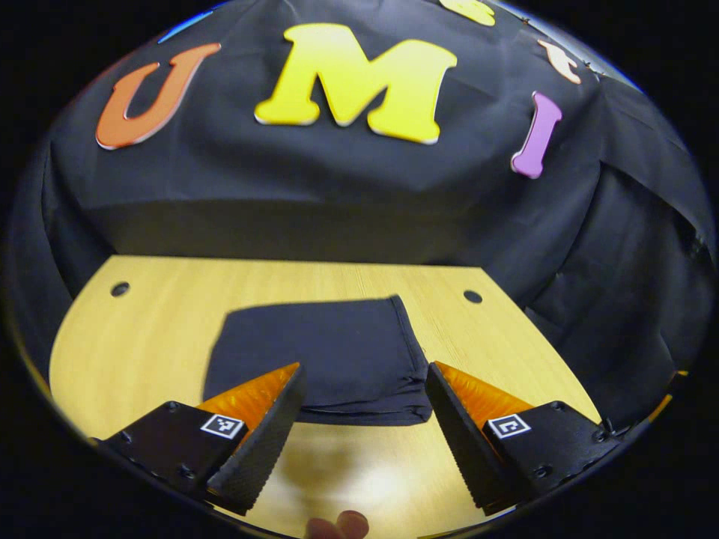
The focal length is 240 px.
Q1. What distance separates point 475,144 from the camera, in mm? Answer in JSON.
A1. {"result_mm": 399}

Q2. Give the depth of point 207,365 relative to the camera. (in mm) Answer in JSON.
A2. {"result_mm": 311}

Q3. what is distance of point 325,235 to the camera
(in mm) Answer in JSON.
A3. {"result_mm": 522}

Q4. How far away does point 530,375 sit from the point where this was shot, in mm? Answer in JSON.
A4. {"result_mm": 366}

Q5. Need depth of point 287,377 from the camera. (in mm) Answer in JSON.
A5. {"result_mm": 124}

